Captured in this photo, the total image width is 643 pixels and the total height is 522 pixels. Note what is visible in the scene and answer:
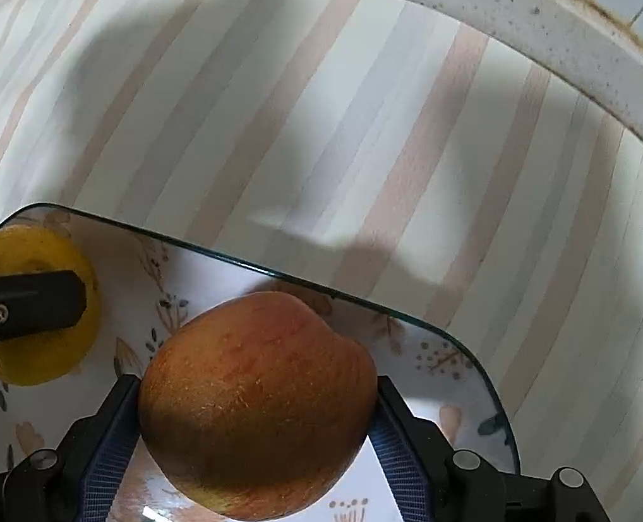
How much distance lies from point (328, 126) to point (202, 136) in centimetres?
5.4

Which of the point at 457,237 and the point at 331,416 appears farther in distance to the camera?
the point at 457,237

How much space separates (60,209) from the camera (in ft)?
0.433

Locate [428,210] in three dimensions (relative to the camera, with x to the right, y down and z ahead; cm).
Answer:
(4.2, -2.0, 14.7)

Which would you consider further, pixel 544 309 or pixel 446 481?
pixel 544 309

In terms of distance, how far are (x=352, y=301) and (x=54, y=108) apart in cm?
19.2

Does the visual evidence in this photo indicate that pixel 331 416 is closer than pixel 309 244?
Yes

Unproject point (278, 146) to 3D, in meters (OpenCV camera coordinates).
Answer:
(-0.016, -0.047, 0.155)

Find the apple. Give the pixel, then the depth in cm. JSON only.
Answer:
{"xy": [256, 408], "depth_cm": 7.8}

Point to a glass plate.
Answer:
(471, 367)

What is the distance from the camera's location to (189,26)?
16.6 cm

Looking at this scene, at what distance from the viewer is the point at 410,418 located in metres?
0.088

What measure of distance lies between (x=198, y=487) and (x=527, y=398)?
0.127 metres

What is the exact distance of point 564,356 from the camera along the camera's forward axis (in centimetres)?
13.6

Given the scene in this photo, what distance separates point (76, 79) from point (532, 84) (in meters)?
0.235

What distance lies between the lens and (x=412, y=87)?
0.500 feet

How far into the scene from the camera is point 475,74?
5.93 inches

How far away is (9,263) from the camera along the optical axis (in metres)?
0.104

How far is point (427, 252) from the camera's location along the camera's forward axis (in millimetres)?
146
